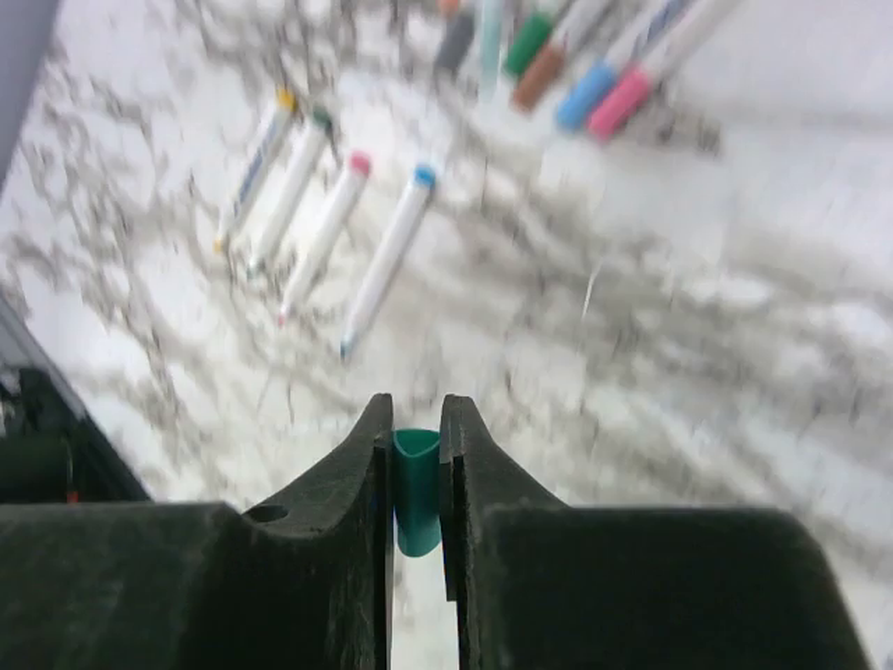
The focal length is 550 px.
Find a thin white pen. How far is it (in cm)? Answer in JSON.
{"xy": [317, 129], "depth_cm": 32.8}
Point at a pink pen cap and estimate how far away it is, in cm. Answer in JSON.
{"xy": [634, 90], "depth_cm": 23.5}
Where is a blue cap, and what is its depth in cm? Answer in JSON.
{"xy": [600, 80], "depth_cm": 24.1}
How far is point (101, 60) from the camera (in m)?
0.45
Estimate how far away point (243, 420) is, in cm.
36.0
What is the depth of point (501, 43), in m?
0.27
